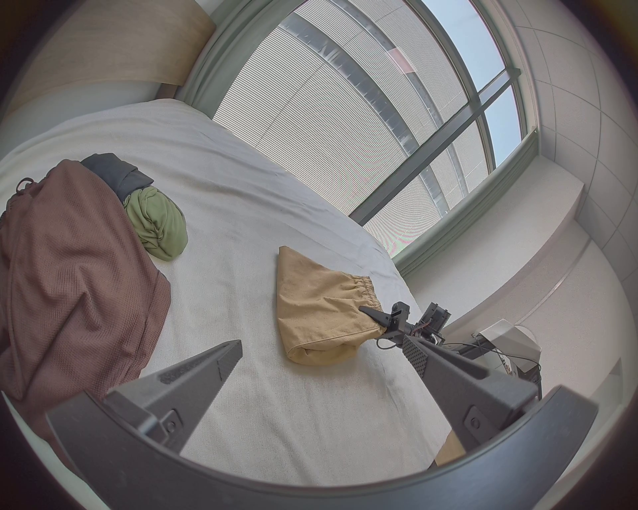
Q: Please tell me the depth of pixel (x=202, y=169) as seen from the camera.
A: 39.2 centimetres
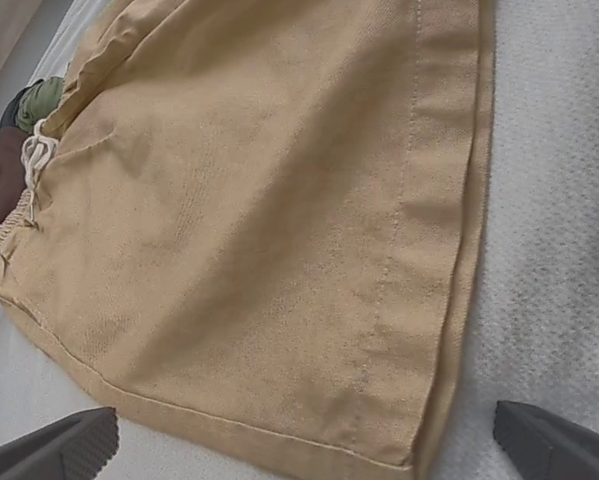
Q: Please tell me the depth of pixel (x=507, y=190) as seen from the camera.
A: 9.3 centimetres
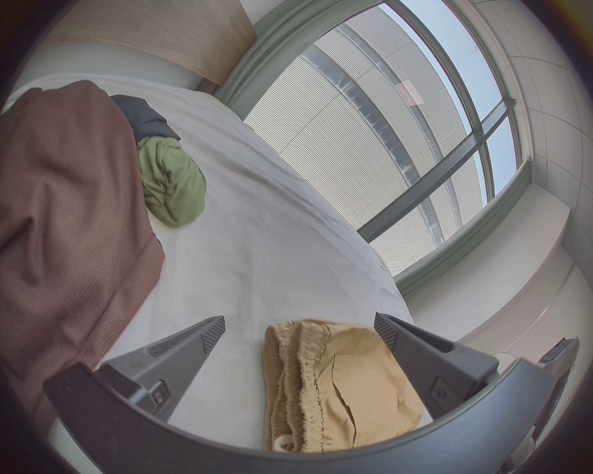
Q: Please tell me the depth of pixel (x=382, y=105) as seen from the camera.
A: 81.4 centimetres
